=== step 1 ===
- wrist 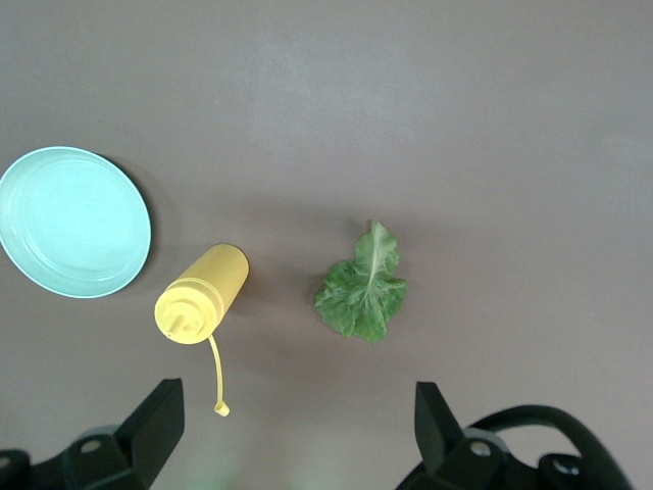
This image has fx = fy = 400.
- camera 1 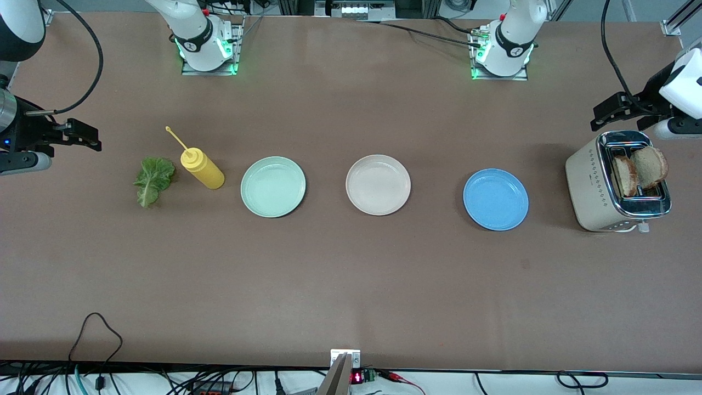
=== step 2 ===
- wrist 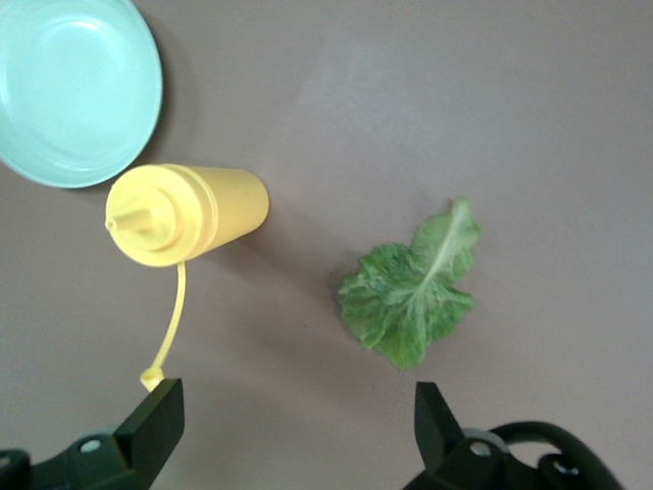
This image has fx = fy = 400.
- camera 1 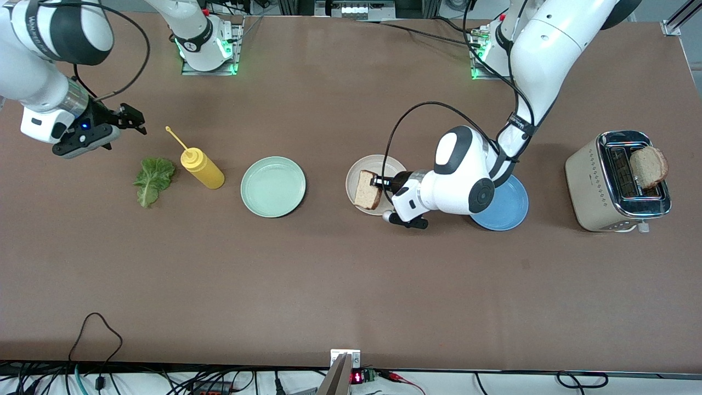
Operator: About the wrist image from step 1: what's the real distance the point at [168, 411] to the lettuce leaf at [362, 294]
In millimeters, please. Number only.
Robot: 415
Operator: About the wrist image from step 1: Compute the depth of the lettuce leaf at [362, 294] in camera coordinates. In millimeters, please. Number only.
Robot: 538
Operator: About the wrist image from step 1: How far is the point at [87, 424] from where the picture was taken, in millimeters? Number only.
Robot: 611
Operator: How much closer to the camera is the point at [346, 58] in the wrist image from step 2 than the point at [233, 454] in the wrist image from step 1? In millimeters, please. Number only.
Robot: 262
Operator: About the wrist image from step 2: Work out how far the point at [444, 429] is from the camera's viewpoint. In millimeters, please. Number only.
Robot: 115
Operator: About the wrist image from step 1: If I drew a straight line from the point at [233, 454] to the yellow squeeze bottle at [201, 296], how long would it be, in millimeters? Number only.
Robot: 379
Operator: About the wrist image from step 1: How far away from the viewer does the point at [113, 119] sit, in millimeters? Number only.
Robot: 494
